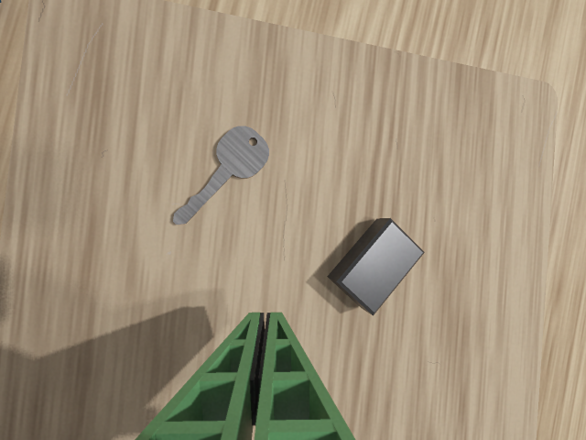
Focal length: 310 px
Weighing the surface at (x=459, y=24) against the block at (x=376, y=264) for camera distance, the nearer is the block at (x=376, y=264).
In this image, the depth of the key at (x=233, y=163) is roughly 14 cm.
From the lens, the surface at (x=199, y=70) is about 15 cm away.
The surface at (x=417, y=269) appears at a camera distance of 16 cm.
